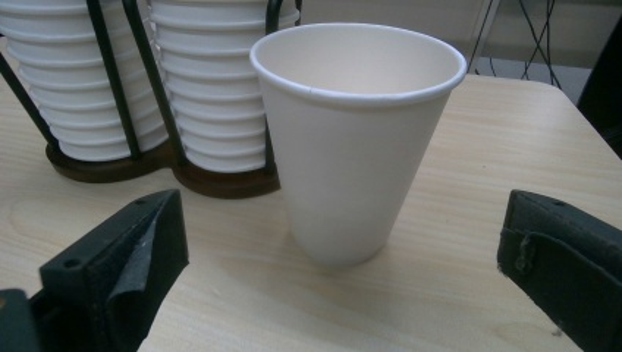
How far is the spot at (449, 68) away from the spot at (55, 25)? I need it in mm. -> 207 mm.
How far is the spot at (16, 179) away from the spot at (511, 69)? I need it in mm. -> 1679 mm.
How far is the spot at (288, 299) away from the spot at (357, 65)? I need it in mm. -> 130 mm.
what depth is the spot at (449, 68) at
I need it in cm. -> 13.6 cm.
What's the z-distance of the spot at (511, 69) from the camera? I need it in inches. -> 55.3 in.
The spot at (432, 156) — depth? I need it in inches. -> 10.2 in.
